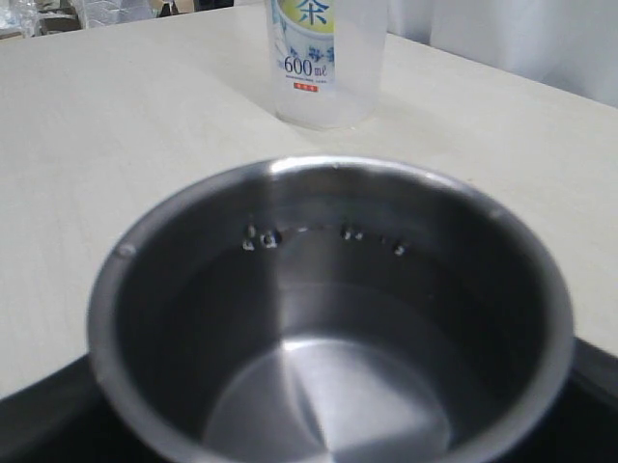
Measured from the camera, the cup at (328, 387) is 117 millimeters away.
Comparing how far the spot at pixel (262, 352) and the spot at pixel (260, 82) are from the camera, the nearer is the spot at pixel (262, 352).
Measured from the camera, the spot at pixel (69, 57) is 406 millimeters away.
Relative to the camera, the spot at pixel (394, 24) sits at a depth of 463 millimeters.
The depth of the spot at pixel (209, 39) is 453 millimeters.
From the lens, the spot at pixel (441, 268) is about 109 millimeters away.
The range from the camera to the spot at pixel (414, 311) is 118 millimeters.
